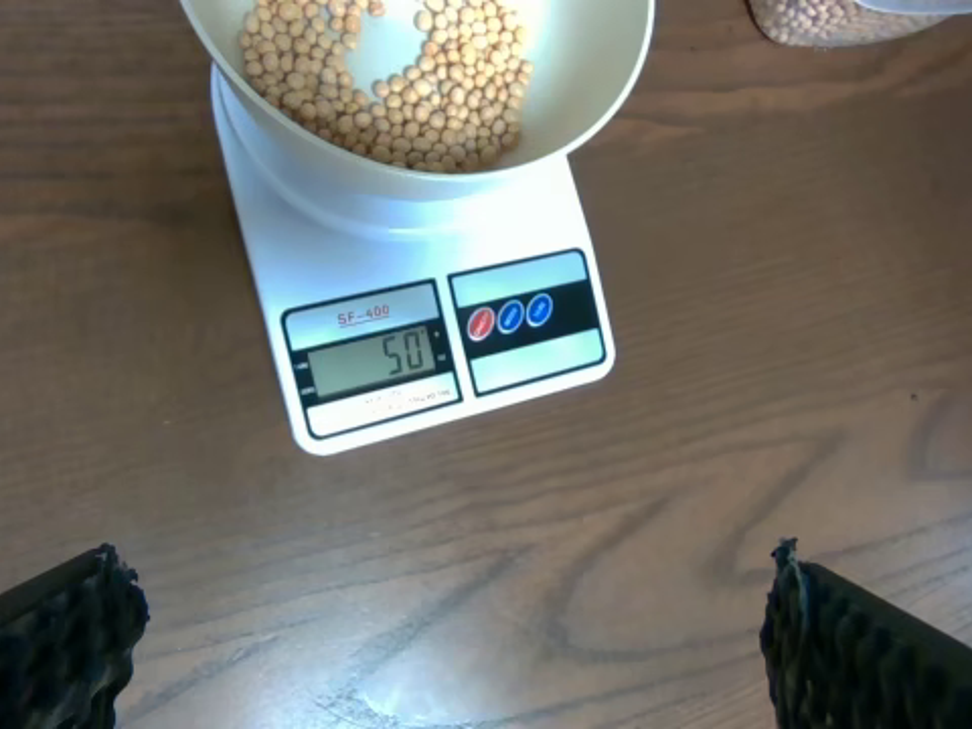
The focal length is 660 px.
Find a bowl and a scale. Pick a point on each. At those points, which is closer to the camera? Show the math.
Bowl: at (590, 37), depth ≈ 25.5 cm
Scale: at (438, 322), depth ≈ 28.6 cm
Depths: 25.5 < 28.6
Closer: bowl
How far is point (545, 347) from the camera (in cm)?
30.1
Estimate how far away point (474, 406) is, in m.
0.291
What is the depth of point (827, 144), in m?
0.382
